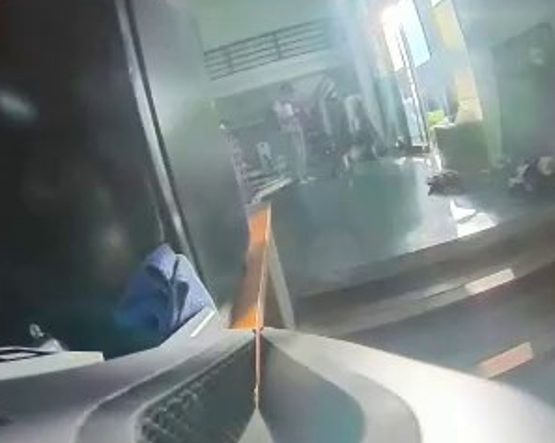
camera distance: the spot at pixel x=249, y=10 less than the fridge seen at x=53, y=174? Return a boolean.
false
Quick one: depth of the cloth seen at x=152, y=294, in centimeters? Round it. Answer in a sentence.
Measured from the camera, the cloth seen at x=152, y=294 is 22 cm away.
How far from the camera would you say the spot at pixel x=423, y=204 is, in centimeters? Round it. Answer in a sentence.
The spot at pixel x=423, y=204 is at a depth of 218 cm.
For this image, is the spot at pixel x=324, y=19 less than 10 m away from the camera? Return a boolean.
true
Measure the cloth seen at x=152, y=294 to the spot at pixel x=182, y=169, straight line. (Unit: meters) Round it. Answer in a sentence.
From the cloth seen at x=152, y=294 to the spot at pixel x=182, y=169 it is 0.15 m.
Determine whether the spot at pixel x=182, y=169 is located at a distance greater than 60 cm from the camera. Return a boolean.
false
